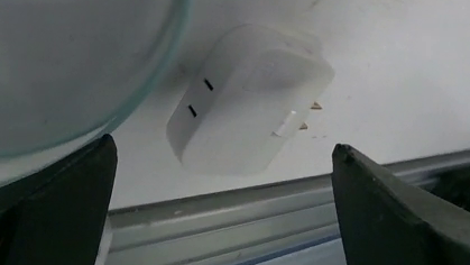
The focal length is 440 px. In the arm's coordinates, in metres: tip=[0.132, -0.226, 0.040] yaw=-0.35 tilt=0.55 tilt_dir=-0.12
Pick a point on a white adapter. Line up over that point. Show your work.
White adapter: pixel (260, 79)
Where the gripper would land: (194, 109)
Offset right in the picture ≈ 0.026 m
Offset up in the picture ≈ 0.008 m
Picture right, in the arm's axes = (cos(yaw), sin(yaw)) = (cos(-0.35), sin(-0.35)) = (0.939, -0.343)
Picture up, in the arm's axes = (-sin(yaw), cos(yaw)) = (0.343, 0.939)
Move = offset right × picture right + offset up × picture up = 0.026 × (0.939, -0.343) + 0.008 × (0.343, 0.939) = (0.027, -0.001) m
Goal = tip + move = (0.132, -0.226) + (0.027, -0.001) = (0.159, -0.227) m
Length of the move = √(0.027² + (-0.001)²) = 0.027 m
Lined up before the move (within 0.02 m)? 0.027 ≥ 0.02, so no
